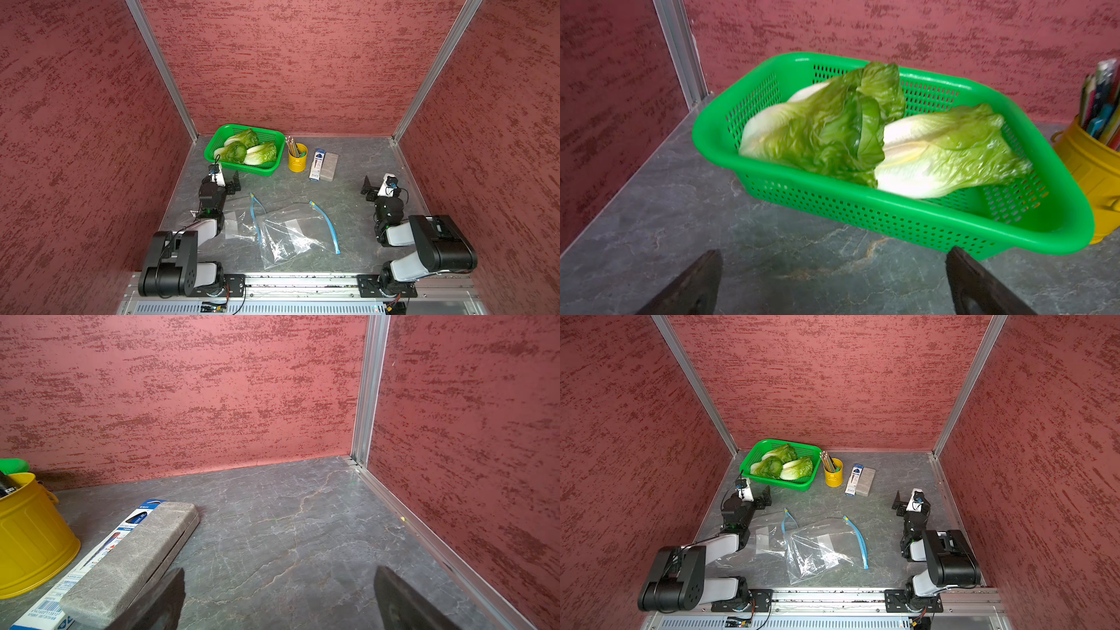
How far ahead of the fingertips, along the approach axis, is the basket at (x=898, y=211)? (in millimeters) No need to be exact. 70 mm
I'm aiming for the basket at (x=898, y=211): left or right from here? right
